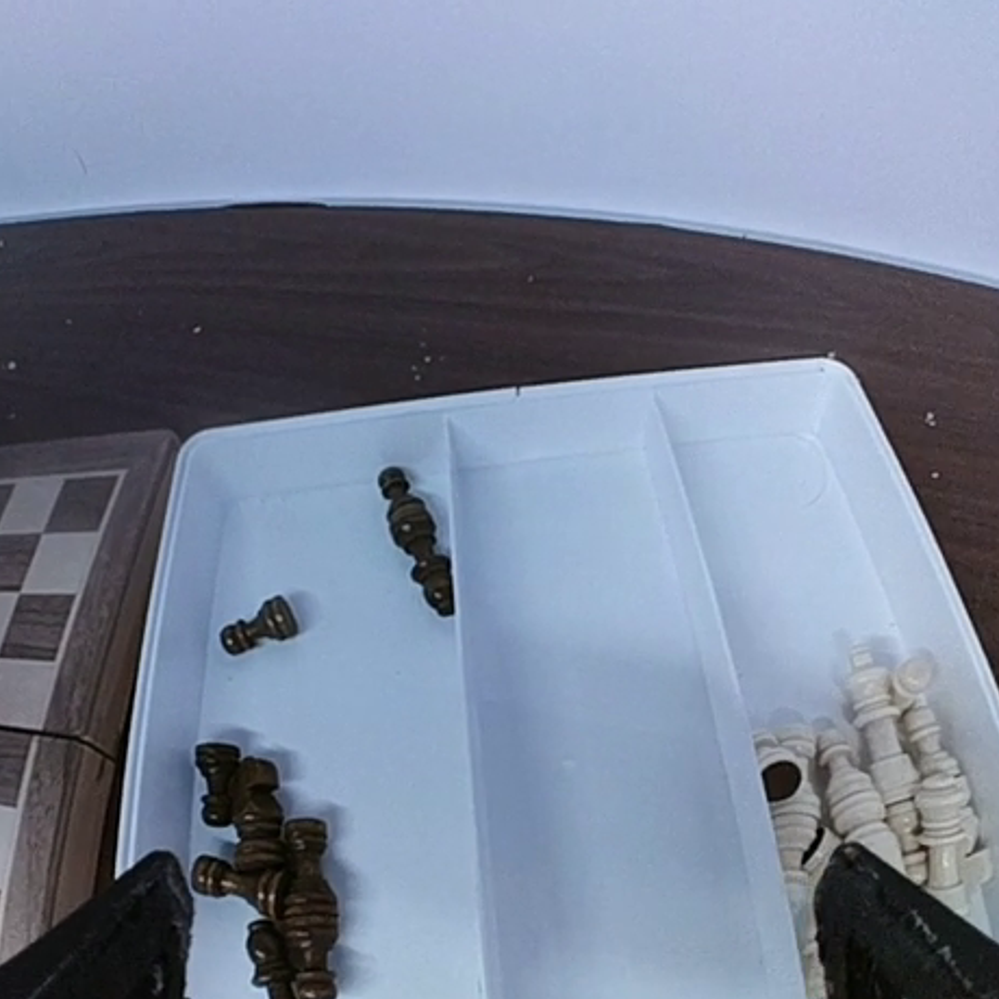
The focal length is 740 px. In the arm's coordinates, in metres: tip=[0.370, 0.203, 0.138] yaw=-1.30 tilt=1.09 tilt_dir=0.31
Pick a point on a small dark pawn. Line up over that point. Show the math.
Small dark pawn: pixel (274, 624)
Going straight down, the gripper lands at: (547, 958)
Offset right in the picture ~ -0.091 m
Offset up in the picture ~ 0.112 m
Picture right, in the arm's axes = (cos(yaw), sin(yaw)) = (cos(-1.30), sin(-1.30)) = (0.267, -0.964)
Picture up, in the arm's axes = (-sin(yaw), cos(yaw)) = (0.964, 0.267)
Move = offset right * picture right + offset up * picture up = -0.091 * (0.267, -0.964) + 0.112 * (0.964, 0.267) = (0.084, 0.118) m
Goal = tip + move = (0.370, 0.203) + (0.084, 0.118) = (0.454, 0.321) m
Length of the move = sqrt(0.084**2 + 0.118**2) = 0.145 m
Already lined up (within 0.02 m)? 0.145 >= 0.02, so no
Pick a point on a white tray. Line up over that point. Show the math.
White tray: pixel (680, 546)
Going straight down, the gripper lands at: (547, 958)
Offset right in the picture ~ 0.054 m
Offset up in the picture ~ 0.135 m
Picture right, in the arm's axes = (cos(yaw), sin(yaw)) = (cos(-1.30), sin(-1.30)) = (0.267, -0.964)
Picture up, in the arm's axes = (-sin(yaw), cos(yaw)) = (0.964, 0.267)
Move = offset right * picture right + offset up * picture up = 0.054 * (0.267, -0.964) + 0.135 * (0.964, 0.267) = (0.145, -0.016) m
Goal = tip + move = (0.370, 0.203) + (0.145, -0.016) = (0.515, 0.187) m
Length of the move = sqrt(0.145**2 + (-0.016)**2) = 0.146 m
Already lined up (within 0.02 m)? 0.146 >= 0.02, so no
